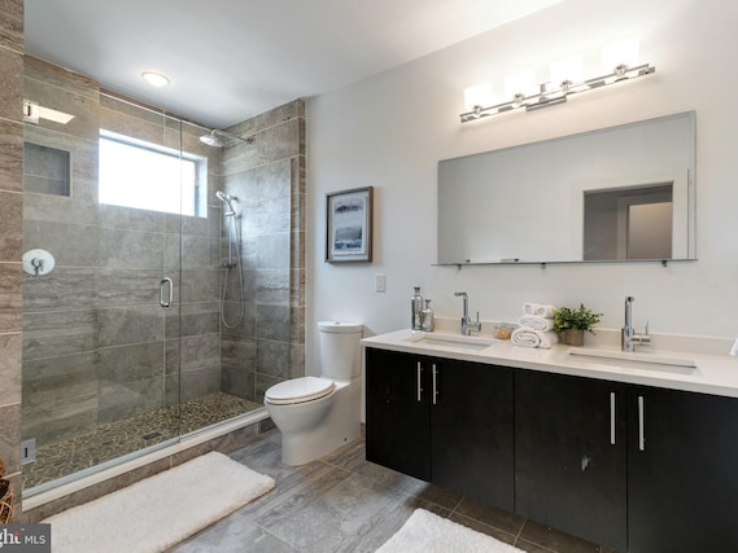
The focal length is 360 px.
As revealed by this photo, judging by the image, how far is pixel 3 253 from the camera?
1.52 metres

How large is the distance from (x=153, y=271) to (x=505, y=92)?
275cm

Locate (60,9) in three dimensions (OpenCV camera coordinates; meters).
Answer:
(-1.63, -1.41, 1.92)

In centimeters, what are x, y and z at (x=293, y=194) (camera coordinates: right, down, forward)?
(-60, -66, 289)

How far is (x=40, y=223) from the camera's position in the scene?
7.33 ft

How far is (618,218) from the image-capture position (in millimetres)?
1688

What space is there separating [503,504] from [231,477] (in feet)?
4.74

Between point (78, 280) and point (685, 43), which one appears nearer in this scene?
point (685, 43)

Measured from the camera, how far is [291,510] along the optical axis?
1746mm

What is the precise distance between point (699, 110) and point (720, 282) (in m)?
0.75

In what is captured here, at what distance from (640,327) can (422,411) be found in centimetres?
109

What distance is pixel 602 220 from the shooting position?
68.0 inches

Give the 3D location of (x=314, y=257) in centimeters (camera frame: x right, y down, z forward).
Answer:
(-44, -16, 288)

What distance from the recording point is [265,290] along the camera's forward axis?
3.07 m

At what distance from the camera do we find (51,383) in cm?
233

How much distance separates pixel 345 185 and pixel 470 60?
3.74 ft

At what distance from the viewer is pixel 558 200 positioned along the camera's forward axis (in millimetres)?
1842

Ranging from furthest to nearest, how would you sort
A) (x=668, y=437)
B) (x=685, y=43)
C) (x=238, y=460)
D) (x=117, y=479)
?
(x=238, y=460) > (x=117, y=479) > (x=685, y=43) > (x=668, y=437)

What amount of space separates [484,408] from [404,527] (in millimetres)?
647

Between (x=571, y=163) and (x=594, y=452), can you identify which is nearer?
(x=594, y=452)

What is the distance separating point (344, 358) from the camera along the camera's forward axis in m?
2.48

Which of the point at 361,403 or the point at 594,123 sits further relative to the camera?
the point at 361,403

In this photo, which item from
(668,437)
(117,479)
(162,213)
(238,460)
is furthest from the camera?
(162,213)
